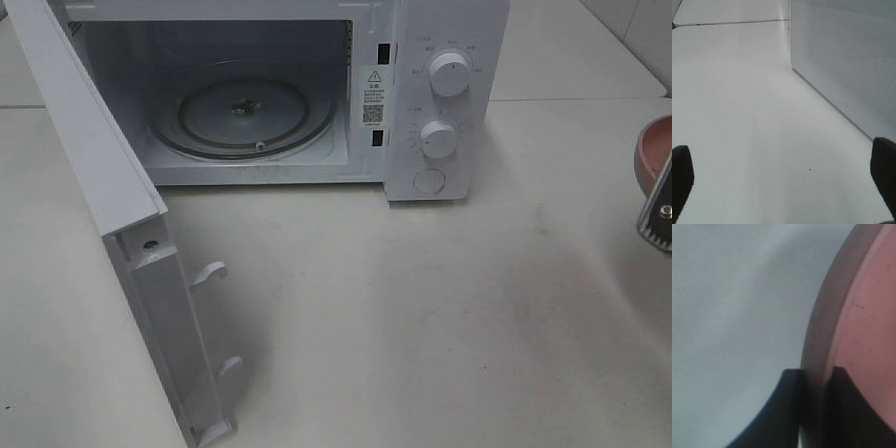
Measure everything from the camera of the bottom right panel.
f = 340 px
(1) Please tell me the depth of the flat pink round plate seen at x=880, y=325 as seen from the camera.
Solution: Maybe 15.1 centimetres.
(2) Less than 20 centimetres between the lens and the spot at pixel x=820, y=434? Reply YES or NO.
Solution: YES
(3) The spot at pixel x=733, y=227 is how far from the camera?
Solution: Around 27.0 centimetres.
(4) Of the two, the spot at pixel x=835, y=239 and the spot at pixel x=683, y=388, which is closest to the camera?
Solution: Pretty sure it's the spot at pixel x=683, y=388.
(5) Work out how far the spot at pixel x=776, y=430 is from the camera's viewpoint.
Solution: The camera is 8.0 centimetres from the spot at pixel x=776, y=430.
